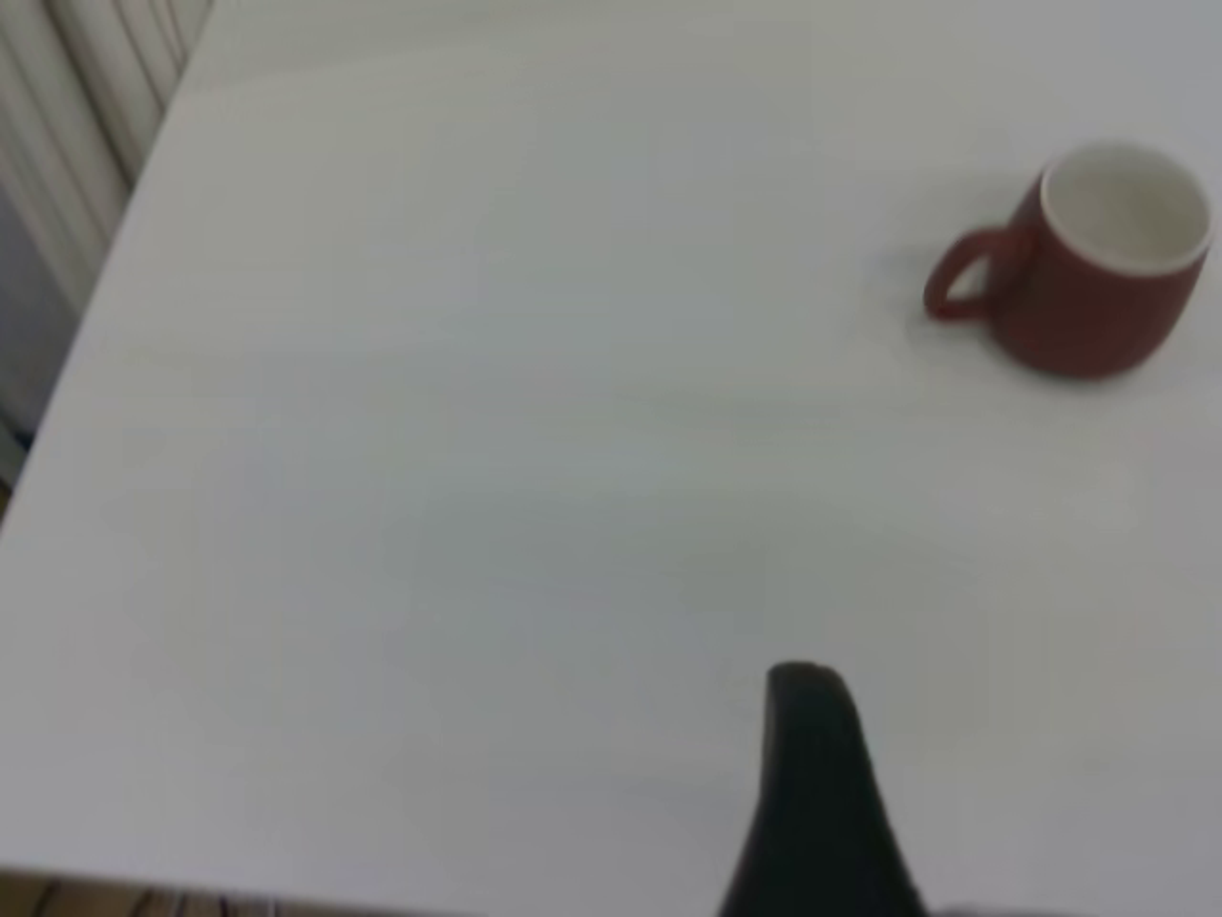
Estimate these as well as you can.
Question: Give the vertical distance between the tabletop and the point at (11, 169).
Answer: 7.0 cm.

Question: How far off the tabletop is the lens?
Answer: 50.6 cm.

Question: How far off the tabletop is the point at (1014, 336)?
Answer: 1.9 cm.

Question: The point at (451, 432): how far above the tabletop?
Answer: 0.0 cm.

